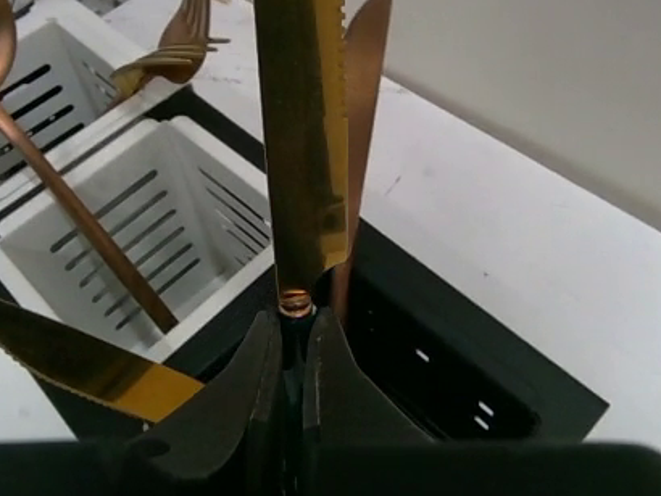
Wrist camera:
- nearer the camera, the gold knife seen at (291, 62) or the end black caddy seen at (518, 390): The gold knife.
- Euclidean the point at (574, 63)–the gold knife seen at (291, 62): 26.2 cm.
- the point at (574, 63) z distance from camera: 32.0 cm.
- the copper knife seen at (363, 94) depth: 17.4 cm.
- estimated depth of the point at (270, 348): 11.5 cm.
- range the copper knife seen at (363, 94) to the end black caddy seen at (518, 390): 9.0 cm.
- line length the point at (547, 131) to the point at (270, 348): 29.8 cm.
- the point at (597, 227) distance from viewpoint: 34.7 cm.
